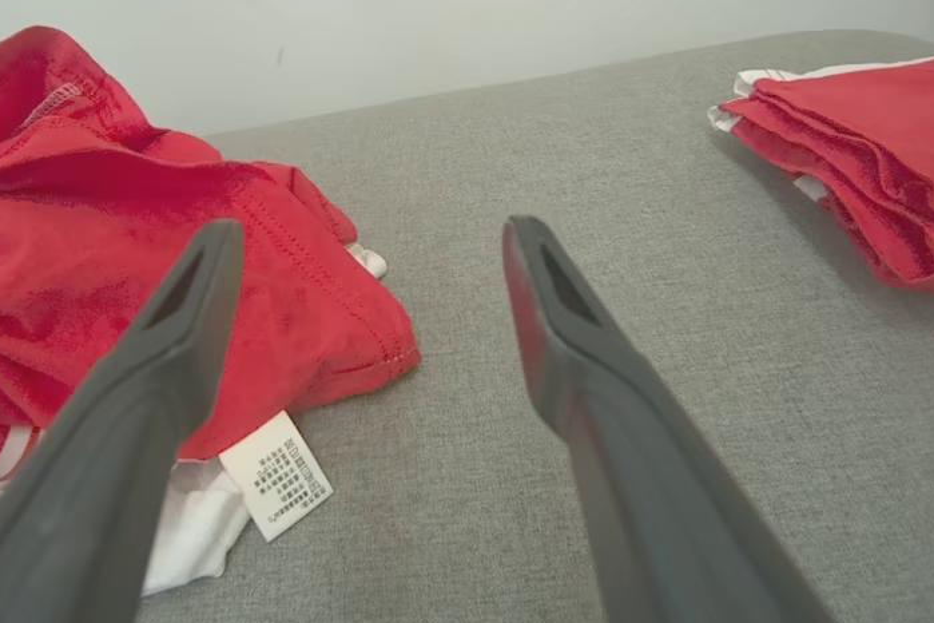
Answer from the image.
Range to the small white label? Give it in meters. 0.213 m.
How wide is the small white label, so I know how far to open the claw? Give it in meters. 0.025 m.
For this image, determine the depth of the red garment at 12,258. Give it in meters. 0.196 m.
